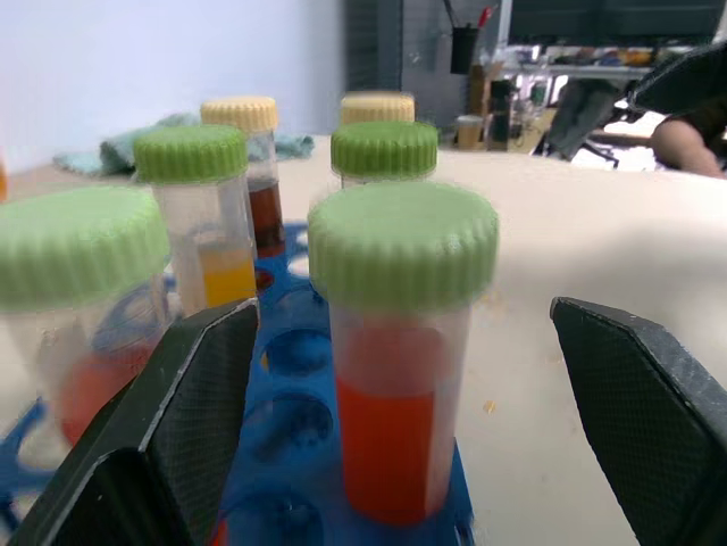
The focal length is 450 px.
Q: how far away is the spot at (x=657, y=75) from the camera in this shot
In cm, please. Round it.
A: It's about 22 cm away.
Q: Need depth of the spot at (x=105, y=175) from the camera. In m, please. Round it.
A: Somewhere near 0.54 m.
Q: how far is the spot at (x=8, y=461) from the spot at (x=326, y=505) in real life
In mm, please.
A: Around 93 mm, point to point.
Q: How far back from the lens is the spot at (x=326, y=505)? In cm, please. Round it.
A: It's 11 cm away.
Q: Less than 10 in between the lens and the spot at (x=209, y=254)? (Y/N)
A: Y
